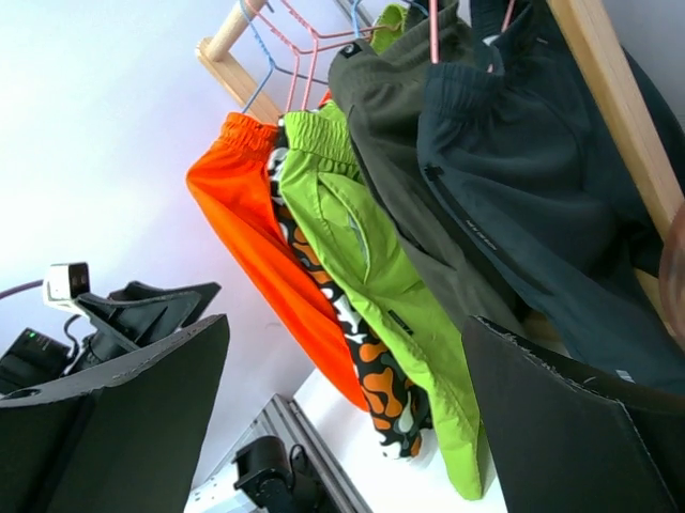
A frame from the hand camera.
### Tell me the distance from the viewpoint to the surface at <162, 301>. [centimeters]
About 45.4 centimeters

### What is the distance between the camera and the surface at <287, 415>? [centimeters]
About 77.9 centimeters

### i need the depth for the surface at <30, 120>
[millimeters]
About 651 millimeters

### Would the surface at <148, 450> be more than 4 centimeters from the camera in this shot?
Yes

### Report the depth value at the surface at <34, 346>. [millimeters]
About 459 millimeters

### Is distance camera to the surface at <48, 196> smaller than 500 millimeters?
No

